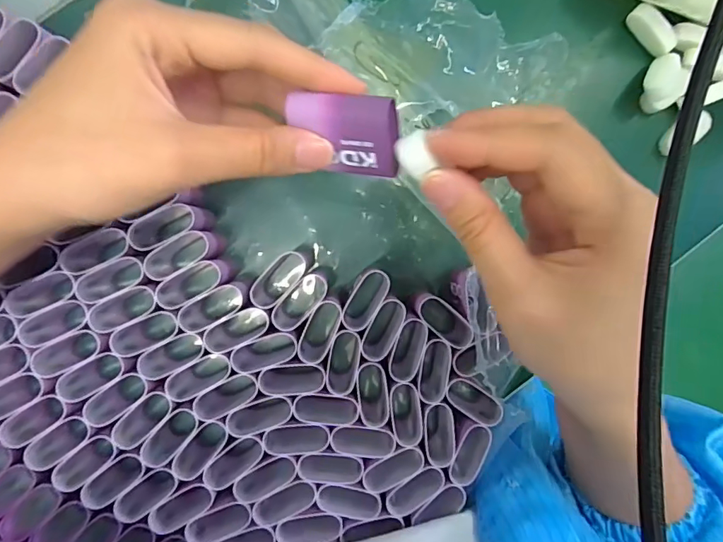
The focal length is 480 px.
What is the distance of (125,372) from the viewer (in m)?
0.26

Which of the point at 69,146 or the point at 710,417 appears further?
the point at 710,417

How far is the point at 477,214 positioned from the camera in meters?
0.17

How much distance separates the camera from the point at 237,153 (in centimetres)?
17.2

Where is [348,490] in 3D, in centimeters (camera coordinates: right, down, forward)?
(-0.6, 11.9, 26.9)

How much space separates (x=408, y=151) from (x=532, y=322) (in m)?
0.08

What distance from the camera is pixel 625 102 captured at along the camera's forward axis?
0.30m

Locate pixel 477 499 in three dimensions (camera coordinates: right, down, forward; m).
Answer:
(0.065, 0.127, 0.272)

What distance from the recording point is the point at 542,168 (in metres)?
0.16

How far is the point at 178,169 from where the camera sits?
164 millimetres

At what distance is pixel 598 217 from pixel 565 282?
0.082 ft

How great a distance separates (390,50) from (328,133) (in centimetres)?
10.4

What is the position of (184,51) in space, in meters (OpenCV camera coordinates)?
(-0.060, -0.075, 0.165)

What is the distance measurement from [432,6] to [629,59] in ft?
0.45

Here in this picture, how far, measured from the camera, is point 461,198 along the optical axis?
17.2 centimetres

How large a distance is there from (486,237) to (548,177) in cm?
3.0

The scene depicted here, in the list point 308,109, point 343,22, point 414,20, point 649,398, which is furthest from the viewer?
point 414,20

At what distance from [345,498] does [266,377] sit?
3.14 inches

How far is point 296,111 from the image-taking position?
184mm

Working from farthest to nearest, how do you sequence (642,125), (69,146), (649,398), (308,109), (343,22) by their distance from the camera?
(642,125)
(343,22)
(308,109)
(69,146)
(649,398)

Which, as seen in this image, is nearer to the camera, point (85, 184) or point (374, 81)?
point (85, 184)

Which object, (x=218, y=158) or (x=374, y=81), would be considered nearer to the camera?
(x=218, y=158)

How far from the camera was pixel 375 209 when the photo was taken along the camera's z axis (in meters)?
0.29
